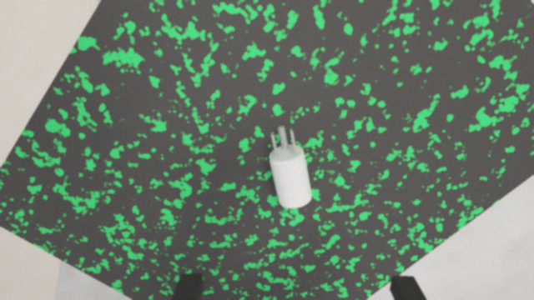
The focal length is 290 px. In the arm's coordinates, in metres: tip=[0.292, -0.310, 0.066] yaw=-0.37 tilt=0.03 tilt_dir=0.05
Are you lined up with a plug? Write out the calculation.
Plug: pixel (289, 172)
Where the gripper would land: (283, 183)
Error right in the picture ≈ 0.004 m
Error up in the picture ≈ 0.009 m
Picture right, in the arm's axes = (cos(yaw), sin(yaw)) = (cos(-0.37), sin(-0.37)) = (0.932, -0.362)
Picture up, in the arm's axes = (-sin(yaw), cos(yaw)) = (0.362, 0.932)
Move = error right × picture right + error up × picture up = 0.004 × (0.932, -0.362) + 0.009 × (0.362, 0.932) = (0.007, 0.007) m
Target = tip + move = (0.292, -0.310) + (0.007, 0.007) = (0.299, -0.303) m
Distance to move = √(0.007² + 0.007²) = 0.010 m
Lined up (within 0.02 m)? 0.010 < 0.02, so yes
